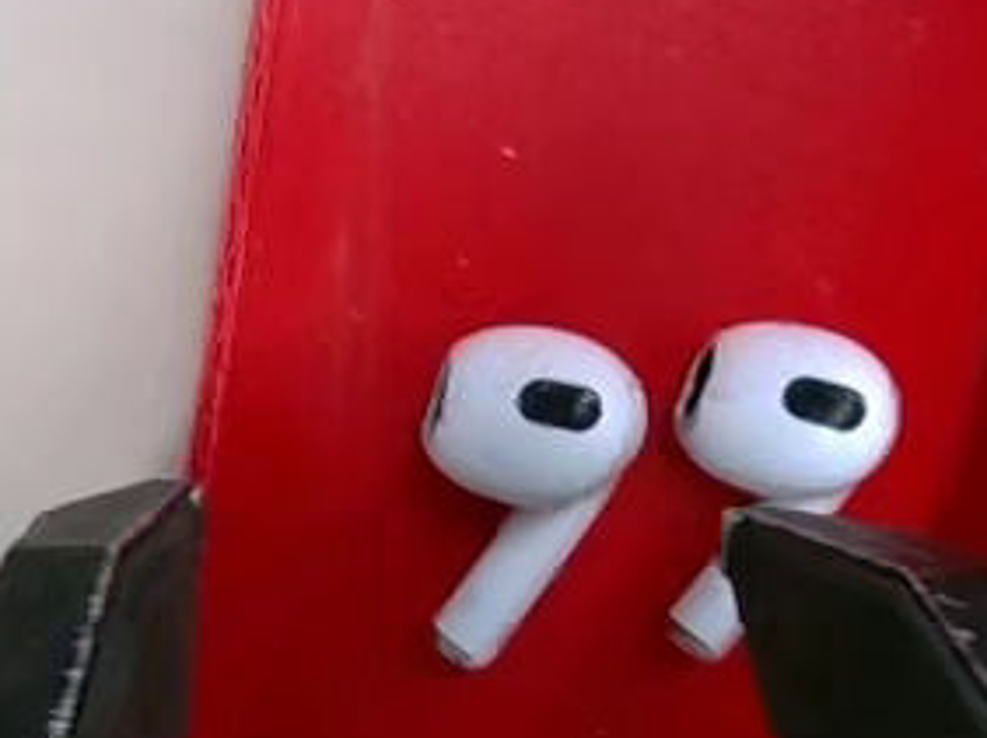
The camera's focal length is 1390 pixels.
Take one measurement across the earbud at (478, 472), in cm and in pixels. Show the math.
Physical size: about 1.7 cm
Edges: (423, 438), (581, 537)
Size in the image = sqrt((581 - 423)^2 + (537 - 438)^2) = 186 px
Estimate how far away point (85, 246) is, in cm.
12.0
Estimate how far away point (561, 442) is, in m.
0.11
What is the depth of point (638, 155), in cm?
12.2
